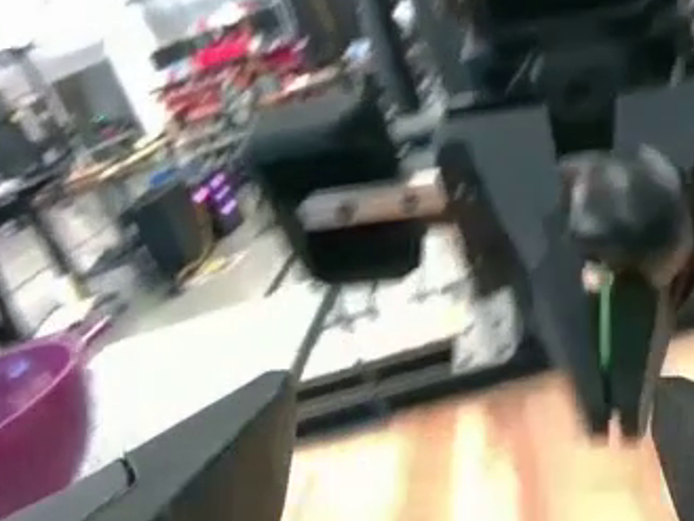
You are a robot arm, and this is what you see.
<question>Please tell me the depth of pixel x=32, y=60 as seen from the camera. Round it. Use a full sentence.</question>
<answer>Seen from the camera, pixel x=32, y=60 lies at a depth of 478 cm.</answer>
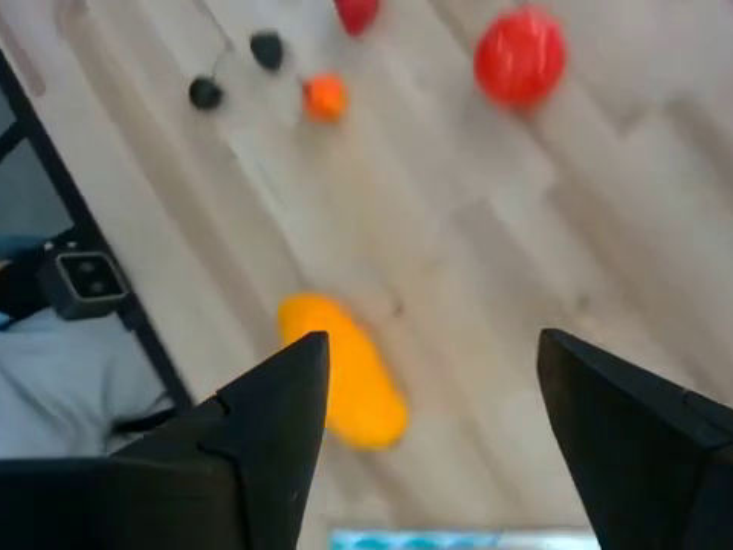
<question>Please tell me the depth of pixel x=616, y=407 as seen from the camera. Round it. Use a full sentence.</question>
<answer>Seen from the camera, pixel x=616, y=407 lies at a depth of 8 cm.</answer>
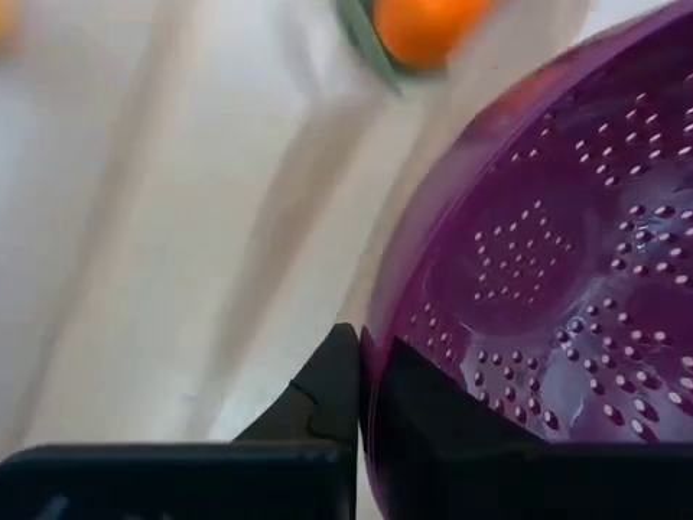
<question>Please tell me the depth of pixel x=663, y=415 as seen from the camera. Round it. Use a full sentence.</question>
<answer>Seen from the camera, pixel x=663, y=415 lies at a depth of 13 cm.</answer>
